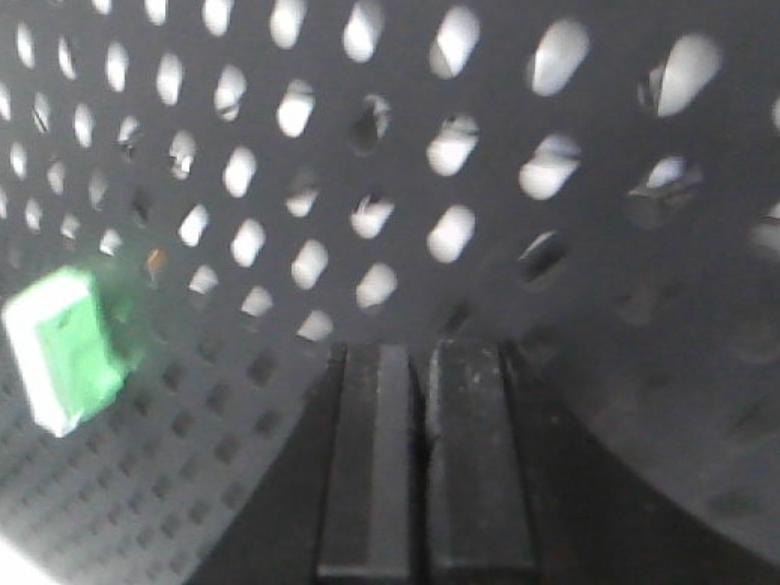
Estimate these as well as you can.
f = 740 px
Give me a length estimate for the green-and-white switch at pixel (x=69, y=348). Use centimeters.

It comes to about 3.8 centimetres.

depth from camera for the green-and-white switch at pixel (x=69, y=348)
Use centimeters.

The green-and-white switch at pixel (x=69, y=348) sits about 18.3 centimetres away.

